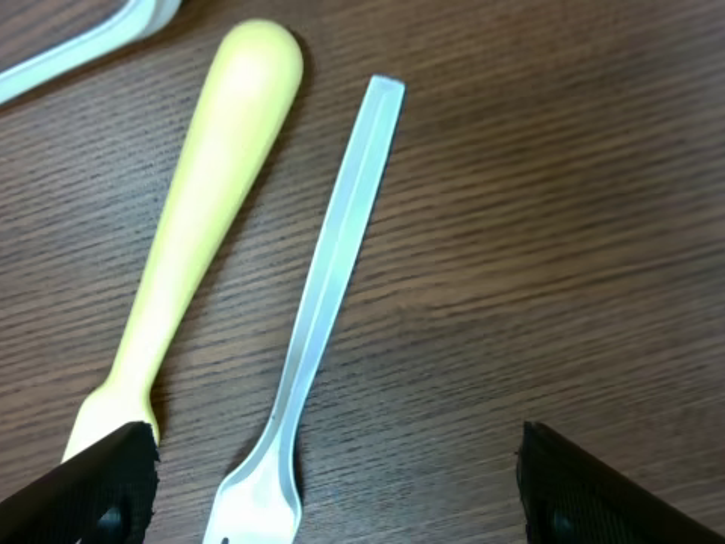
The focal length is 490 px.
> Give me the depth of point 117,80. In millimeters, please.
128
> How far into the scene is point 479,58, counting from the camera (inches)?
4.8
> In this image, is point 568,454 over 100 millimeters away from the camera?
no
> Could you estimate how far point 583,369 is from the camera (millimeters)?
135
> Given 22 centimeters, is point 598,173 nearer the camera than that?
yes
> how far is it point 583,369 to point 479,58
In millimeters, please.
86
